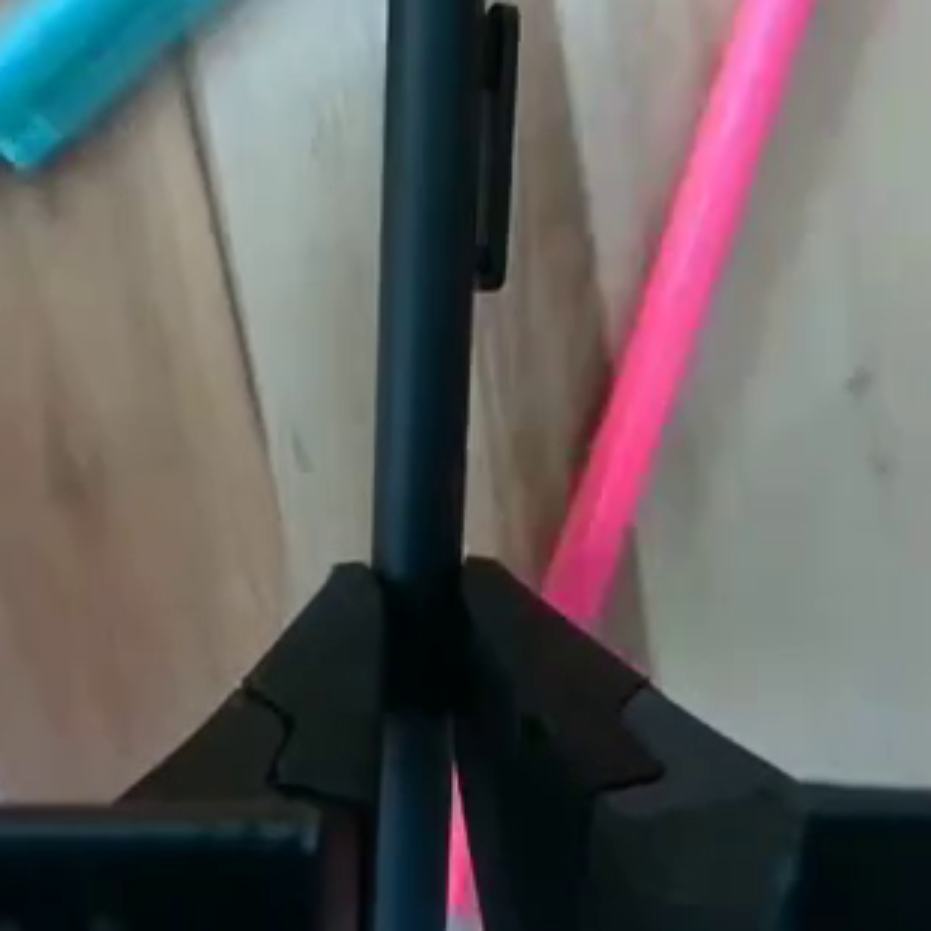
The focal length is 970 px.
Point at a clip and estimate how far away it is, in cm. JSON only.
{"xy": [498, 151], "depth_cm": 10.3}
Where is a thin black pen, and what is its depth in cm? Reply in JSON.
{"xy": [423, 232], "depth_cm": 9.4}
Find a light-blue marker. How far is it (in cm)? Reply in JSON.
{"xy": [91, 34], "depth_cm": 11.3}
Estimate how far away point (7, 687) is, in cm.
12.7
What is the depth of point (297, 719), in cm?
6.9
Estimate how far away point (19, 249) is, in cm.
12.1
